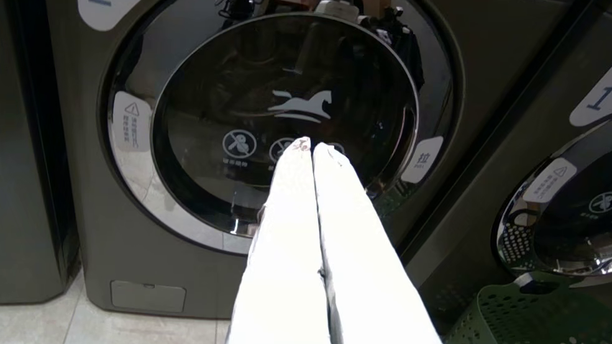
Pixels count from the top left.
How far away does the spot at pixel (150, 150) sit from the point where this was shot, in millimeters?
601 mm
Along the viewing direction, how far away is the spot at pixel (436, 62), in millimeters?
586 mm
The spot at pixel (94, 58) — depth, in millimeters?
502 mm
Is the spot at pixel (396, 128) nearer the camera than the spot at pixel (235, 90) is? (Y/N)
N
